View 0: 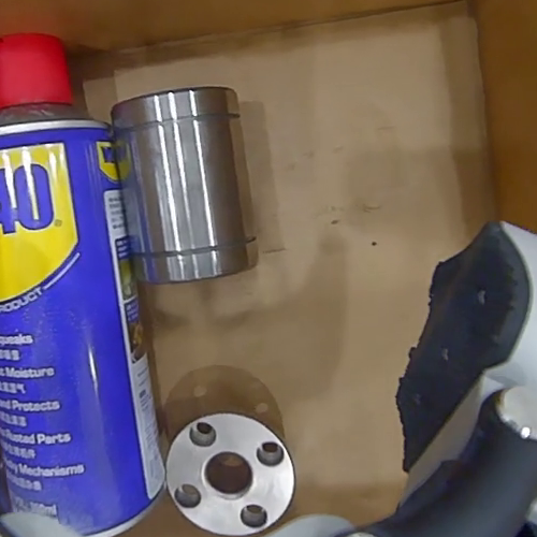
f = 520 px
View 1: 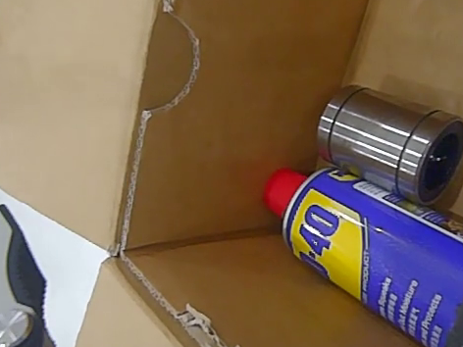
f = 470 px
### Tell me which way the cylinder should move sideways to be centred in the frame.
left

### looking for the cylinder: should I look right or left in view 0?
left

